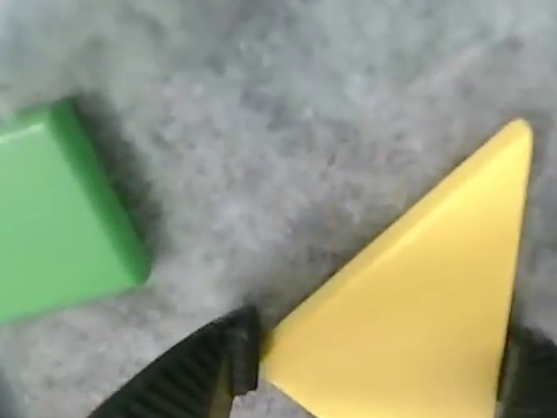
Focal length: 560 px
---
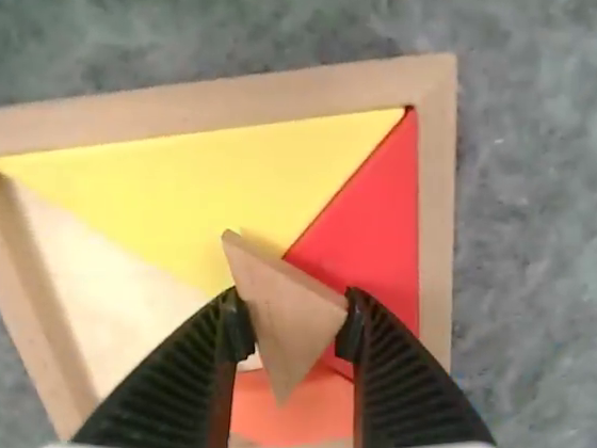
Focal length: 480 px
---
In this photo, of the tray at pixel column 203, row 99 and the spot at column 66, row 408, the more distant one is the spot at column 66, row 408.
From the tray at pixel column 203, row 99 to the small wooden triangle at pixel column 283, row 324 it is 6 cm.
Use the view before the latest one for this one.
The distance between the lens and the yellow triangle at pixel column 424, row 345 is 11 cm.
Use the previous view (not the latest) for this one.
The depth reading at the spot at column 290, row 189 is 11 cm.
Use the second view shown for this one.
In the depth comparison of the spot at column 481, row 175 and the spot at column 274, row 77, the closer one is the spot at column 274, row 77.
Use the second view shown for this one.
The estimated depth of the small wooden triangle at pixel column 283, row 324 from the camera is 13 cm.
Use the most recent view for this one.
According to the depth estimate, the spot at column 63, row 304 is 14 cm from the camera.
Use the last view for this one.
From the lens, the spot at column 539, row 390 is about 18 cm away.
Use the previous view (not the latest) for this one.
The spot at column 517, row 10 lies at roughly 9 cm from the camera.
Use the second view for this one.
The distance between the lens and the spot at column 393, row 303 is 14 cm.
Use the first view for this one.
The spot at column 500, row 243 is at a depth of 10 cm.
